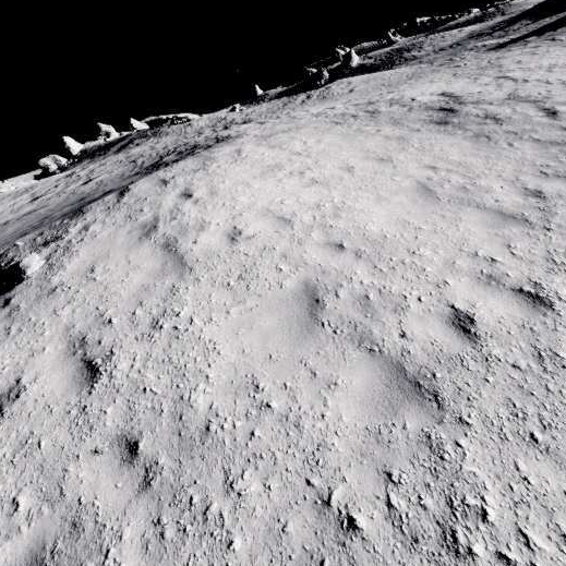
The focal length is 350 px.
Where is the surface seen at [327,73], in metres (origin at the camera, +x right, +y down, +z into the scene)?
(8.39, -39.22, 62.82)

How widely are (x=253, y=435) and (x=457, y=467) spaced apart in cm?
196

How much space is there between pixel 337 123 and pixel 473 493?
13974mm

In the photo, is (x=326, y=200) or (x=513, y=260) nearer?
(x=513, y=260)

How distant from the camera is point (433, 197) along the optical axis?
6984mm

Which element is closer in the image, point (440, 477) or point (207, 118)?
point (440, 477)

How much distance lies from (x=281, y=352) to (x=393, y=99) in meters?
18.1

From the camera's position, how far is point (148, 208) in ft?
26.9

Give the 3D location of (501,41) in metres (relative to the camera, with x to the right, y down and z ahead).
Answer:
(18.59, -20.58, 28.03)

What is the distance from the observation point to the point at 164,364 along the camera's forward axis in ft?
15.2

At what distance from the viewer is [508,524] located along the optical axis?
284 cm

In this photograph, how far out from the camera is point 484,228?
5.87 meters

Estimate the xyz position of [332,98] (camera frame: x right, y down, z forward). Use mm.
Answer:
(4066, -15250, 27835)

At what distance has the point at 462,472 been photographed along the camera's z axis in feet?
10.4

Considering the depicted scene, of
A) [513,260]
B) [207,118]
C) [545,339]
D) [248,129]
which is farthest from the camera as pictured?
[207,118]

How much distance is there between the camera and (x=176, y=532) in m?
3.25

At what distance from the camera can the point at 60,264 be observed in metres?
6.93

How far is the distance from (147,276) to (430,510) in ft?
17.1

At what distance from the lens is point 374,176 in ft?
27.4

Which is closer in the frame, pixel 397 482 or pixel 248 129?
pixel 397 482

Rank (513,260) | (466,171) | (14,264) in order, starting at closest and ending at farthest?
1. (513,260)
2. (14,264)
3. (466,171)

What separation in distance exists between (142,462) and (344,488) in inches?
81.3

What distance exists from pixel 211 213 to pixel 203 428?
4.87 m
